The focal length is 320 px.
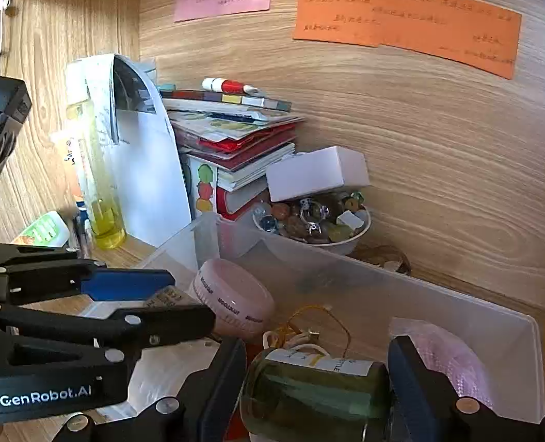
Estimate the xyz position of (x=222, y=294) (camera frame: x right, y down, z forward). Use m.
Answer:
(-0.032, 0.046, 0.197)

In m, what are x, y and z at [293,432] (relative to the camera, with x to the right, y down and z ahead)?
(0.006, 0.077, 0.099)

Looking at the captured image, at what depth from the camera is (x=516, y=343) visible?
153 mm

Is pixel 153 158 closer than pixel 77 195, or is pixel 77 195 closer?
pixel 153 158

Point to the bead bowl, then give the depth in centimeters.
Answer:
(315, 225), 26.6 centimeters

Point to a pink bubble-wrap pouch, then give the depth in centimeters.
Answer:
(449, 361), 12.0 centimeters

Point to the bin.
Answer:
[532,361]

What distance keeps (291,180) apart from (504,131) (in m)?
0.195

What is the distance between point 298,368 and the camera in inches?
4.36

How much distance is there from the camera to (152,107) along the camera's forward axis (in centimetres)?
23.2

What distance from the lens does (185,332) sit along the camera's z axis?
136 millimetres

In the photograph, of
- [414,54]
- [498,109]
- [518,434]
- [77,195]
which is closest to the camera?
[518,434]

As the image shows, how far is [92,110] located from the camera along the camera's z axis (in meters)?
0.278

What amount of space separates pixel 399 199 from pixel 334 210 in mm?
74

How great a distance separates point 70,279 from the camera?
142mm

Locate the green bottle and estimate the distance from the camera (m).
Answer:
[320, 403], 0.098 m

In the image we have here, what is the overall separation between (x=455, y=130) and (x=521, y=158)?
0.216ft

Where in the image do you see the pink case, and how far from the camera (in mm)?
(233, 302), 195 mm

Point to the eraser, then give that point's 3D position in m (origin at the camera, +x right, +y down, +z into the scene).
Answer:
(165, 297), at (-0.061, 0.041, 0.170)

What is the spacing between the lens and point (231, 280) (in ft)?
0.688

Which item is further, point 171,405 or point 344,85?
point 344,85

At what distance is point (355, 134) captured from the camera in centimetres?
29.9

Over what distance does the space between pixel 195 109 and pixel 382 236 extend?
22.9cm
